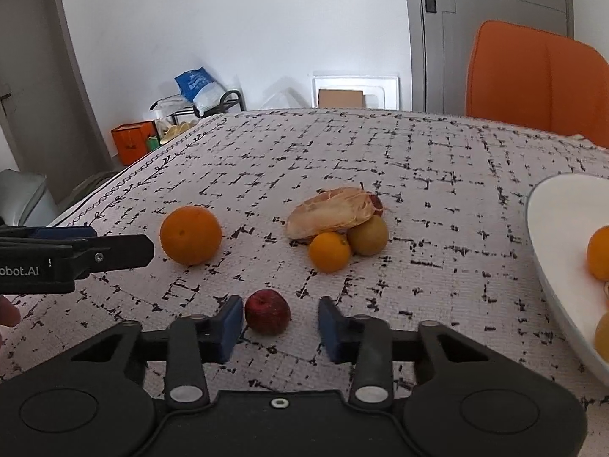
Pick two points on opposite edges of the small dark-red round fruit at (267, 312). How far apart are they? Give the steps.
Actual size ≈ 2.5 cm
Edge pixels: (267, 288), (267, 335)
Size in pixels = 335 - 288 = 47 px
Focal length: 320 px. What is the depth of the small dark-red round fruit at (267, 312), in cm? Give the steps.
Depth = focal length · actual size / size in pixels = 320 · 2.5 / 47 = 17.0 cm
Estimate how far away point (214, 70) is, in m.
1.79
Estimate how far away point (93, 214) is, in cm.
30.6
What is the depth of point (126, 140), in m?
2.23
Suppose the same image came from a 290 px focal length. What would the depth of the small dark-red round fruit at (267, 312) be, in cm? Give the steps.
Depth = focal length · actual size / size in pixels = 290 · 2.5 / 47 = 15.4 cm
